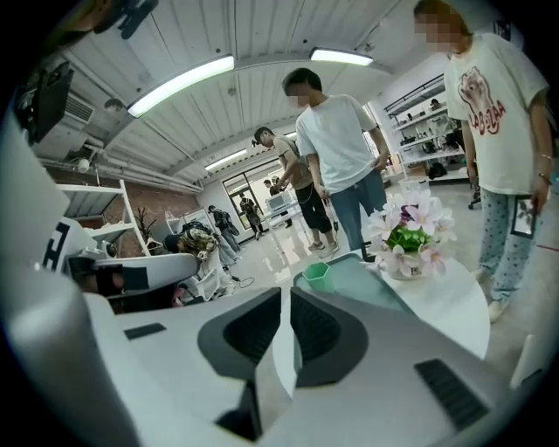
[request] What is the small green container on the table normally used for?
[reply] Holding drinks or small items
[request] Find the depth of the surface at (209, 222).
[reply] Approx. 2.41 m.
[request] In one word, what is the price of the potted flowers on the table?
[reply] Unknown
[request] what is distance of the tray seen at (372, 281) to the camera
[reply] Approx. 0.29 m.
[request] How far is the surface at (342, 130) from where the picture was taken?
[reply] Approx. 0.60 m.
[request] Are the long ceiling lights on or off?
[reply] They are on
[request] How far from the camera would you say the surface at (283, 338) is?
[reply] Approx. 0.25 m.
